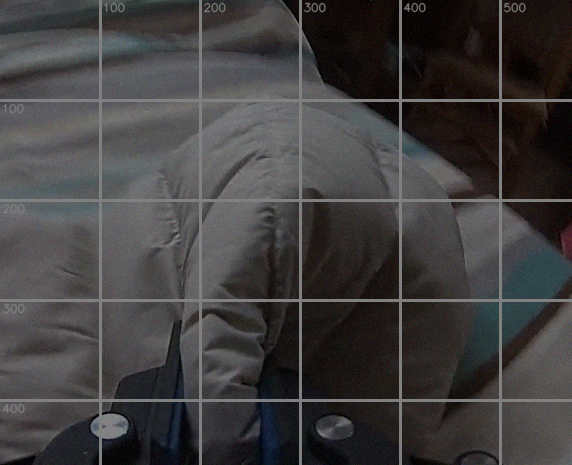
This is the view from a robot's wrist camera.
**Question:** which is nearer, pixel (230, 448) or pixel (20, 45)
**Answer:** Pixel (230, 448).

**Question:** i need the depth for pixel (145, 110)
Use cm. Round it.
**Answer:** 31 centimeters.

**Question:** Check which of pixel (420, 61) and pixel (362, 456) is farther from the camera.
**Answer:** Pixel (420, 61).

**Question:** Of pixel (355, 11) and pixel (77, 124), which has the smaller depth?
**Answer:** Pixel (77, 124).

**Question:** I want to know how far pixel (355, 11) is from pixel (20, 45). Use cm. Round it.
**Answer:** 116 centimeters.

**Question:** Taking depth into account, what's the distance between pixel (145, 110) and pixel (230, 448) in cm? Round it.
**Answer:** 27 centimeters.

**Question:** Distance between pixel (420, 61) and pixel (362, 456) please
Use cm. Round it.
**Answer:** 165 centimeters.

